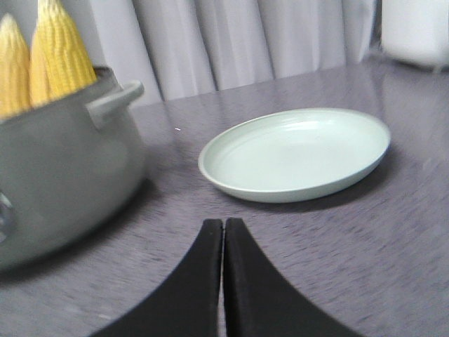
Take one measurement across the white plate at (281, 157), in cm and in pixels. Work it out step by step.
True size ≈ 18.7 cm
Edges: (202, 172), (390, 138)
Size in the image = sqrt((390 - 202)^2 + (172 - 138)^2) = 191 px
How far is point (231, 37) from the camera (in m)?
0.730
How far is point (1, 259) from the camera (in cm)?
30.0
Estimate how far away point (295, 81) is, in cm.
70.3
